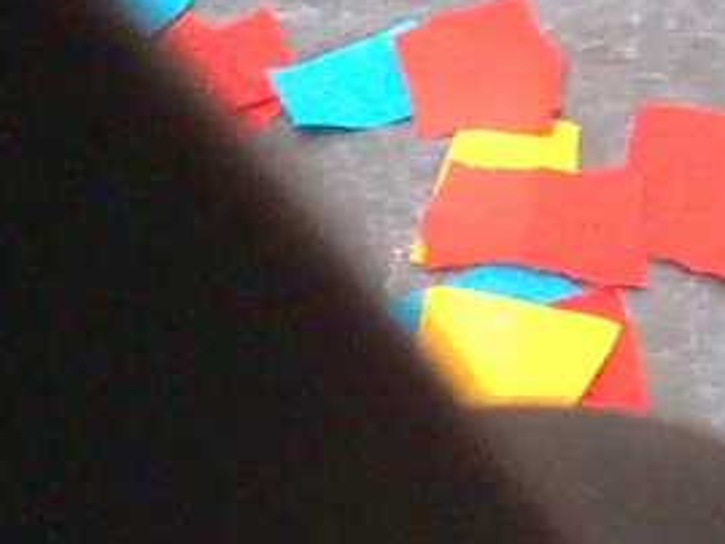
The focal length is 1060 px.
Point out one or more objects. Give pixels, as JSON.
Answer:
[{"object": "brush", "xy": [82, 494]}]

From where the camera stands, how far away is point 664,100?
344 mm

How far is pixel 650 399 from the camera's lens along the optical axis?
294 millimetres

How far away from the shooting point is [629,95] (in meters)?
0.35

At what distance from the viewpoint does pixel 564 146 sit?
34.1cm

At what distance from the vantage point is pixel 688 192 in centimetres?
32.4

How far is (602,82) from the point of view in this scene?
0.35 m

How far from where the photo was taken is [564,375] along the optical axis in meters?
0.30
